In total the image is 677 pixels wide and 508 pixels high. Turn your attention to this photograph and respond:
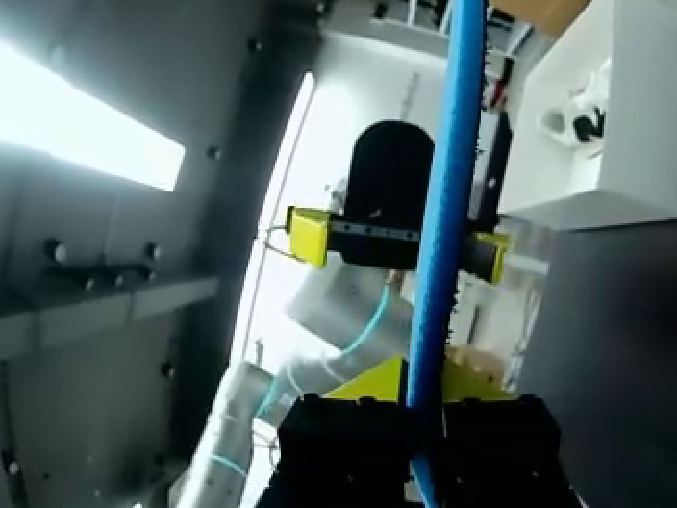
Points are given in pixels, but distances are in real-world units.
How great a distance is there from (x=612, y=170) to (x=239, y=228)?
4.863m

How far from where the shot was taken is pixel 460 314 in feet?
12.900

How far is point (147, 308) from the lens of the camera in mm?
3506

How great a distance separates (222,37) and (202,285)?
9.244 feet

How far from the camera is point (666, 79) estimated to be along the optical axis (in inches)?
13.65

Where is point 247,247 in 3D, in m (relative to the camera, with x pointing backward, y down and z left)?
(-4.971, -0.069, 1.135)

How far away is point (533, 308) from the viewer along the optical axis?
99.26 inches

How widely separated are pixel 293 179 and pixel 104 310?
277.9 cm

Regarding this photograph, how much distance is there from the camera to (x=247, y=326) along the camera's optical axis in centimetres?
501.9

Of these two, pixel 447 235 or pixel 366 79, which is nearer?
pixel 447 235

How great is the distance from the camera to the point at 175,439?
518.5 cm

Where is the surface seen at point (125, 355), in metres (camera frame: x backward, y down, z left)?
(-3.876, 1.105, 2.321)

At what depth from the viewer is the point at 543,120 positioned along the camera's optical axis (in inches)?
25.89

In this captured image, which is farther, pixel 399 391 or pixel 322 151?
pixel 322 151

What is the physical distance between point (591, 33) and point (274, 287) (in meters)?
4.708

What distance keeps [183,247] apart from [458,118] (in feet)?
16.232

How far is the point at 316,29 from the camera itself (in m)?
4.722

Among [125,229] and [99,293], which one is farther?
[125,229]

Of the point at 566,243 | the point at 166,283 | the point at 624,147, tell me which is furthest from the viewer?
the point at 166,283

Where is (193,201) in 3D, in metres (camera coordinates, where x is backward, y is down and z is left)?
(-4.601, -0.581, 1.738)

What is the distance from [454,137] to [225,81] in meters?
4.933

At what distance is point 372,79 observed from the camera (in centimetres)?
468.5

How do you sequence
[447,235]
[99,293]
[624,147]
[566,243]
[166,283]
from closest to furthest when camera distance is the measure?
[447,235]
[624,147]
[566,243]
[99,293]
[166,283]
